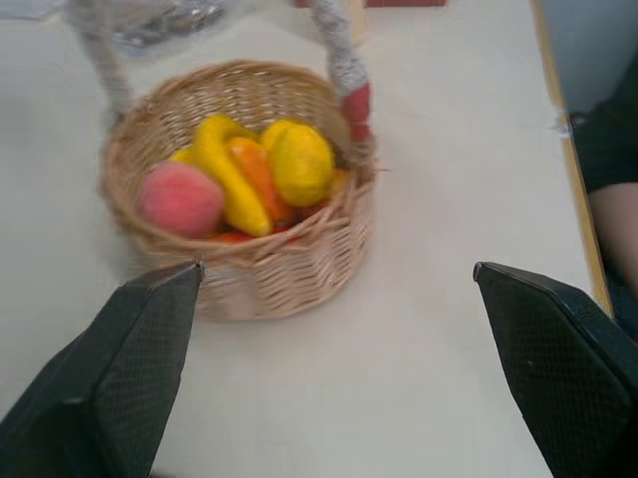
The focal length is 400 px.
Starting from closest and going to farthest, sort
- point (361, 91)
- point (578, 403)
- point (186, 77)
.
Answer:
point (578, 403), point (361, 91), point (186, 77)

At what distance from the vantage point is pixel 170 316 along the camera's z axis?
0.081m

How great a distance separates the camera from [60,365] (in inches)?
2.27

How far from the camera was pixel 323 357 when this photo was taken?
27.7 cm

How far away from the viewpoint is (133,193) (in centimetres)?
28.1

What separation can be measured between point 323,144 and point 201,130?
9.8 cm

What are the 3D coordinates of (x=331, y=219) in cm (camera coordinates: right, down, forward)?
(1.1, -1.1, 24.0)

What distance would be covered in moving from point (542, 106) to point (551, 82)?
0.053m

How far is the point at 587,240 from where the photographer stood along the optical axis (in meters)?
0.324

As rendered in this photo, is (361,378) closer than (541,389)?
No

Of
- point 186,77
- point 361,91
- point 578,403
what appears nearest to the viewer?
point 578,403

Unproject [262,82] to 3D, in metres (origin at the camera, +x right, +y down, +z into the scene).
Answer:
(-0.044, -0.135, 0.341)

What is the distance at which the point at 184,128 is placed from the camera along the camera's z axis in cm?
33.9

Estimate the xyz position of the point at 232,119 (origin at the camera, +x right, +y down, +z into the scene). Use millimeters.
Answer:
(-72, -105, 349)

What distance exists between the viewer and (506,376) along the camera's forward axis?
0.088 m

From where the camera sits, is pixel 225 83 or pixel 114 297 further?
pixel 225 83

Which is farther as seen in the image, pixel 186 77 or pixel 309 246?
pixel 186 77

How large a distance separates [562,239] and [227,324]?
284 millimetres

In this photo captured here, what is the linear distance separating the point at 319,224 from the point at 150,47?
468 mm

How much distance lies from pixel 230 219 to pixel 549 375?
23.4 centimetres

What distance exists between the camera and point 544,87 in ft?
1.510

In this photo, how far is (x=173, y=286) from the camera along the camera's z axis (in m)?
0.082

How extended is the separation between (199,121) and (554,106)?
1.262ft
